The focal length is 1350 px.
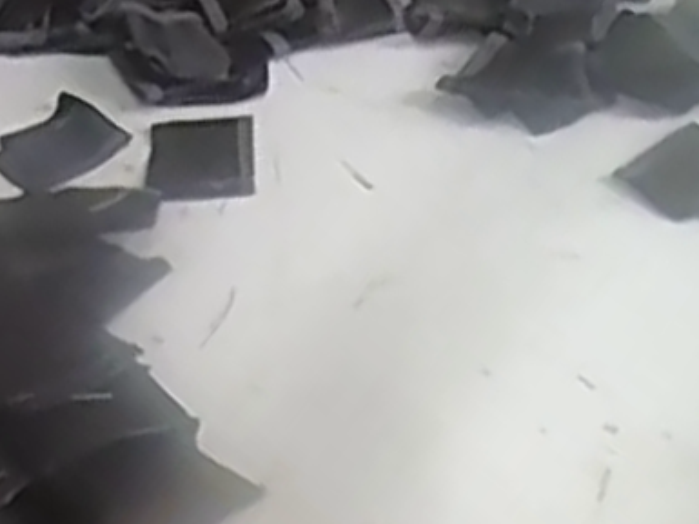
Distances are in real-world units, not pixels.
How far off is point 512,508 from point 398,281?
0.12 meters

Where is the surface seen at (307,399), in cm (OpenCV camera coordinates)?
(-1.6, 5.1, 50.3)

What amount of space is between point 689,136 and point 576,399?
16.1cm

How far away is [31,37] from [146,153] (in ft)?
0.36

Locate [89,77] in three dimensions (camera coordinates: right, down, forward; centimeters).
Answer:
(-12.6, -9.0, 65.2)

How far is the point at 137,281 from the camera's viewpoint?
544 mm

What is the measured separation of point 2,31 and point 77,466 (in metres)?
0.30

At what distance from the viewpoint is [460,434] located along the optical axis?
0.48m

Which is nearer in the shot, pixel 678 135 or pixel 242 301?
pixel 242 301

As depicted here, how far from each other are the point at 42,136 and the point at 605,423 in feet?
0.98

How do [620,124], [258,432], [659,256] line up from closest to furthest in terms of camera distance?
1. [258,432]
2. [659,256]
3. [620,124]

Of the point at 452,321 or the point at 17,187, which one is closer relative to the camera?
the point at 452,321

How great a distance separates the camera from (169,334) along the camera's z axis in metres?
0.53

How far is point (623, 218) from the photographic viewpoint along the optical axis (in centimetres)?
56.2

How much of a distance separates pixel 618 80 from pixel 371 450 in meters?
0.23

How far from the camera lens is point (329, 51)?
0.66 meters

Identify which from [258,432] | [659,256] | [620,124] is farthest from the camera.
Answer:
[620,124]

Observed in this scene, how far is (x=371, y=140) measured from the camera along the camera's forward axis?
609 millimetres

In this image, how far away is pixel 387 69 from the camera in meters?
0.64

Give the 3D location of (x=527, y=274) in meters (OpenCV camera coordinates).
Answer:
(0.072, 0.005, 0.541)

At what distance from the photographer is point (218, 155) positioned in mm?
607

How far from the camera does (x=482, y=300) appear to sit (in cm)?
53.1

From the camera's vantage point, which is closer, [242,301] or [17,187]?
[242,301]
